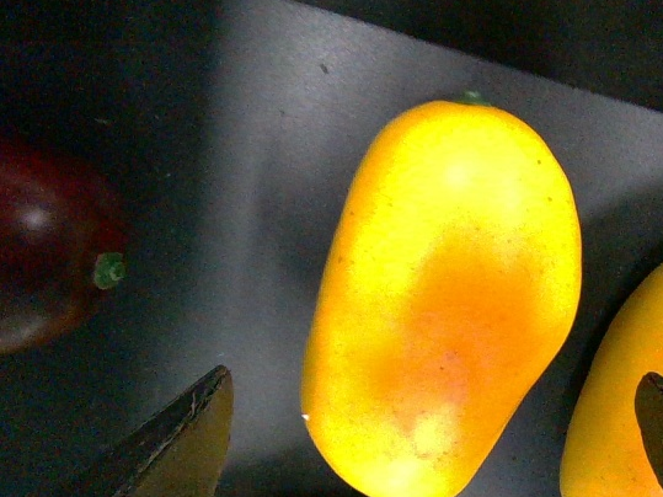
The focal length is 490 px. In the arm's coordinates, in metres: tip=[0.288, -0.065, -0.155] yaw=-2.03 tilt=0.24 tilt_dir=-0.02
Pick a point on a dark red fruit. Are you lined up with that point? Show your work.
Dark red fruit: at (43, 260)
Spot straight below the gripper: (433, 361)
Offset right in the image: about -0.088 m
Offset up in the image: about 0.021 m
Image right, in the arm's axes = (cos(yaw), sin(yaw)) = (cos(-2.03), sin(-2.03)) = (-0.443, -0.896)
Image up, in the arm's axes = (-sin(yaw), cos(yaw)) = (0.896, -0.443)
Move = offset right * image right + offset up * image up = -0.088 * (-0.443, -0.896) + 0.021 * (0.896, -0.443) = (0.058, 0.070) m
Goal = tip + move = (0.288, -0.065) + (0.058, 0.070) = (0.346, 0.005) m
Length of the move = sqrt(0.058^2 + 0.070^2) = 0.091 m
Lined up (within 0.02 m)? 0.091 >= 0.02, so no
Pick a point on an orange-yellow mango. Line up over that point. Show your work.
Orange-yellow mango: at (443, 297)
Spot straight below the gripper: (433, 361)
Offset right in the image: about 0.001 m
Offset up in the image: about 0.016 m
Image right, in the arm's axes = (cos(yaw), sin(yaw)) = (cos(-2.03), sin(-2.03)) = (-0.443, -0.896)
Image up, in the arm's axes = (-sin(yaw), cos(yaw)) = (0.896, -0.443)
Move = offset right * image right + offset up * image up = 0.001 * (-0.443, -0.896) + 0.016 * (0.896, -0.443) = (0.014, -0.008) m
Goal = tip + move = (0.288, -0.065) + (0.014, -0.008) = (0.302, -0.073) m
Length of the move = sqrt(0.014^2 + (-0.008)^2) = 0.016 m
Already lined up (within 0.02 m)? 0.016 < 0.02, so yes
